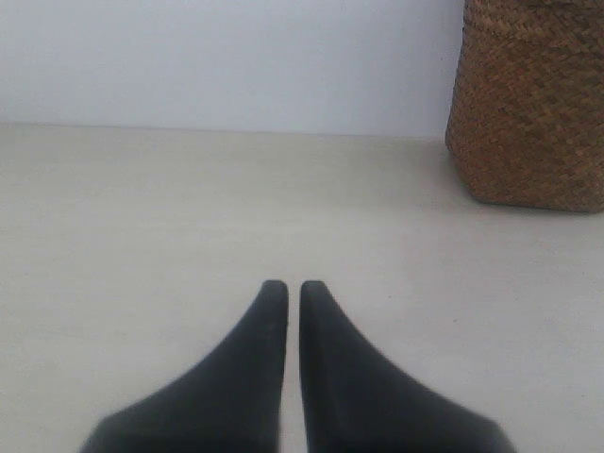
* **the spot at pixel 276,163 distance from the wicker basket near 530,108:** 30.4 cm
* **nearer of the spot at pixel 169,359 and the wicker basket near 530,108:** the spot at pixel 169,359
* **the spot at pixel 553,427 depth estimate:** 29.7 cm
